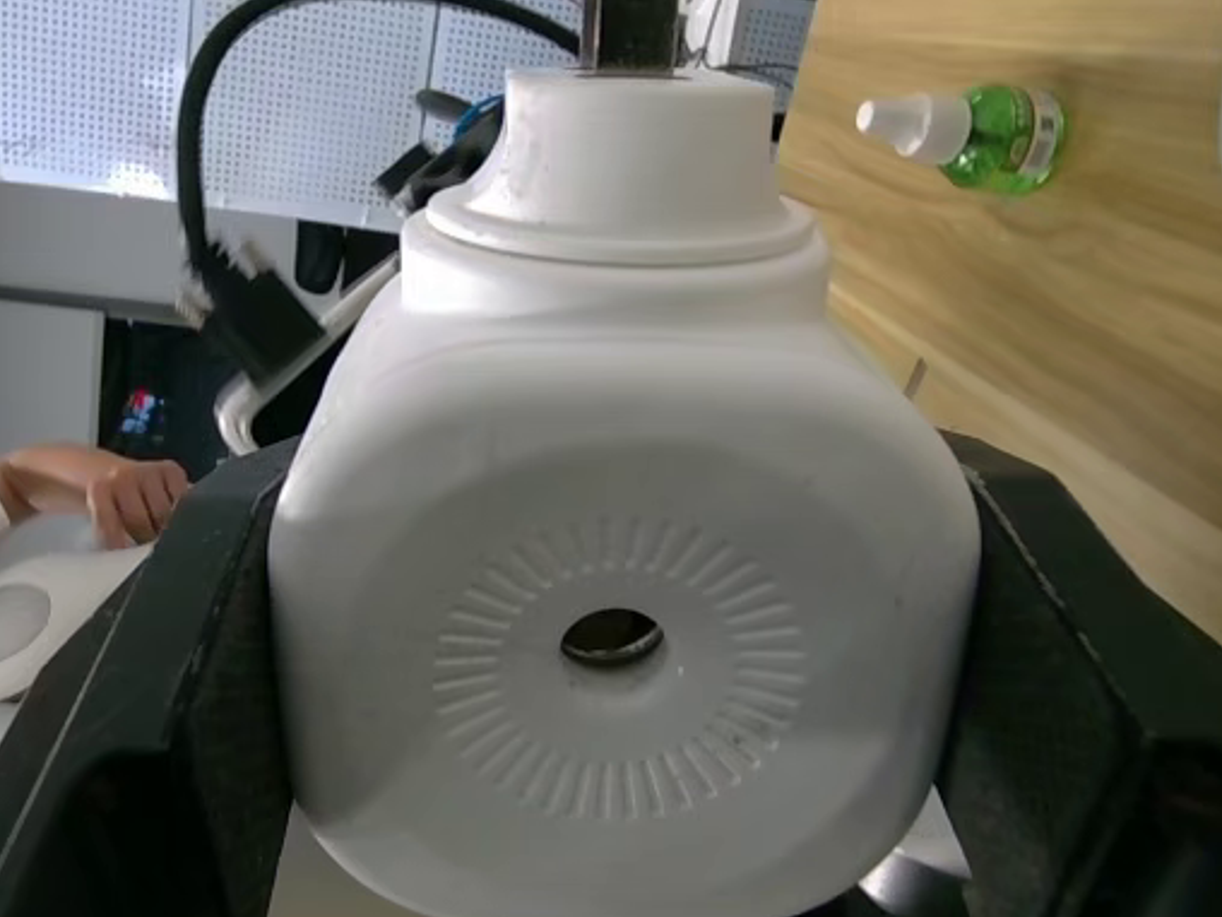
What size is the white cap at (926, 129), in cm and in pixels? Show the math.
True size ≈ 4.5 cm
Opposite edges: (859, 129), (970, 129)
Apparent size = 970 - 859 = 111 px
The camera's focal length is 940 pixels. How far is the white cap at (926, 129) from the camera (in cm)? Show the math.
Depth = focal length × true size / apparent size = 940 × 4.5 / 111 = 38.1 cm
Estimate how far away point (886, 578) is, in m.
0.070
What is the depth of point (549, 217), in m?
0.072
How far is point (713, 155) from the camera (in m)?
0.069
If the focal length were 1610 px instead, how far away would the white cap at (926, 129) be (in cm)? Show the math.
Depth = focal length × true size / apparent size = 1610 × 4.5 / 111 = 65.3 cm
